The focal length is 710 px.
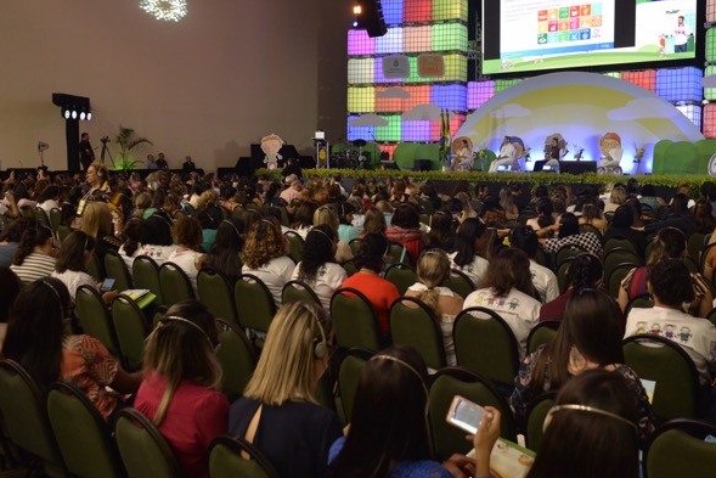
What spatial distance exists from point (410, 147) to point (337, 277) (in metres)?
17.9

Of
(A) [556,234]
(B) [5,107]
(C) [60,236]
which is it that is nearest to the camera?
(A) [556,234]

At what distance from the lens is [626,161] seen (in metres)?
18.1

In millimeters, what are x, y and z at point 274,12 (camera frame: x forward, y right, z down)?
(23552, -2746, -7477)

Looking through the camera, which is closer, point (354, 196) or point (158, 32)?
point (354, 196)

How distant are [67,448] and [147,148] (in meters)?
18.8

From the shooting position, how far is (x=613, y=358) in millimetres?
2441

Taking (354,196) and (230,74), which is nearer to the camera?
(354,196)

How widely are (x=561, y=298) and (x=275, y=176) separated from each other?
1735cm

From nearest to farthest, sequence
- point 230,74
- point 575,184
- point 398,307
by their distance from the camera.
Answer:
point 398,307 < point 575,184 < point 230,74

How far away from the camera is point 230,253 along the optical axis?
5420 millimetres

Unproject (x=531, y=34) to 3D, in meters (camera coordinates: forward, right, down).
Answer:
(20.54, 5.17, -6.09)

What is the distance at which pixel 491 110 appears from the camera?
67.2 ft

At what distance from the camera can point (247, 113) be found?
23065 millimetres

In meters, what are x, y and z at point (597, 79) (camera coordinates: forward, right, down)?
(18.35, 6.41, -4.27)

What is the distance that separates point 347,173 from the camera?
1973cm

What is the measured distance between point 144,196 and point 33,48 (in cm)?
1229

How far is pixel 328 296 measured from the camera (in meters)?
4.75

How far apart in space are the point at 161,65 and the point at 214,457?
2021 cm

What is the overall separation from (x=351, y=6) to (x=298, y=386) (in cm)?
2543

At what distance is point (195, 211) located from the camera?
25.4 ft

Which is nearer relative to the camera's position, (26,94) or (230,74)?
(26,94)

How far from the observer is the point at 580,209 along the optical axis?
897cm
